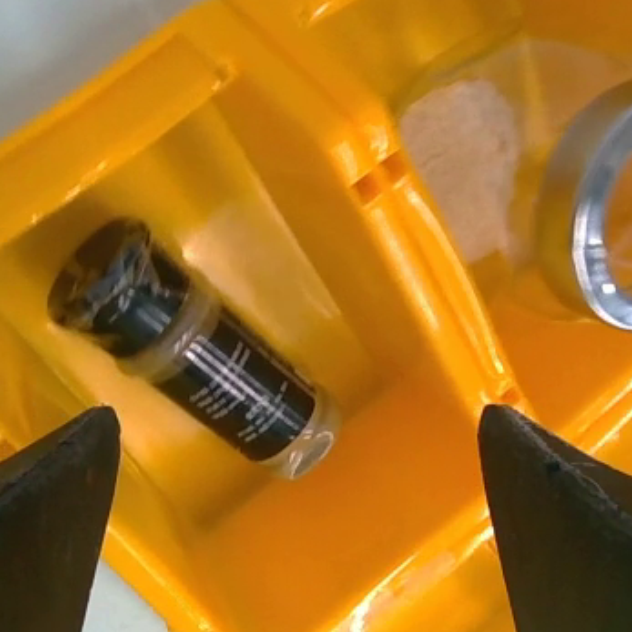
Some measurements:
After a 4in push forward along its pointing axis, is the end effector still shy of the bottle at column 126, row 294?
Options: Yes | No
No
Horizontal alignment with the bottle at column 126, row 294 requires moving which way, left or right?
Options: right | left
left
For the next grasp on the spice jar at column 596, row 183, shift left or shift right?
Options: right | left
right
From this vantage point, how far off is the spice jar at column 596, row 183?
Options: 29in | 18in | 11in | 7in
7in
